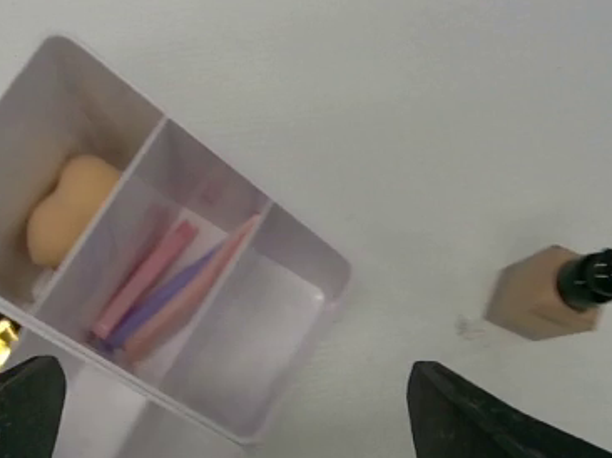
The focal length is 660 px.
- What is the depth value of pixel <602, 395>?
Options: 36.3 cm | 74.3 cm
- 36.3 cm
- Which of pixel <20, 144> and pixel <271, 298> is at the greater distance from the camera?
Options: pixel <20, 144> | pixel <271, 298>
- pixel <271, 298>
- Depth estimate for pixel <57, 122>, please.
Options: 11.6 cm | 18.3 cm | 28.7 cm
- 28.7 cm
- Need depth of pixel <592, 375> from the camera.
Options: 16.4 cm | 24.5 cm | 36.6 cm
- 36.6 cm
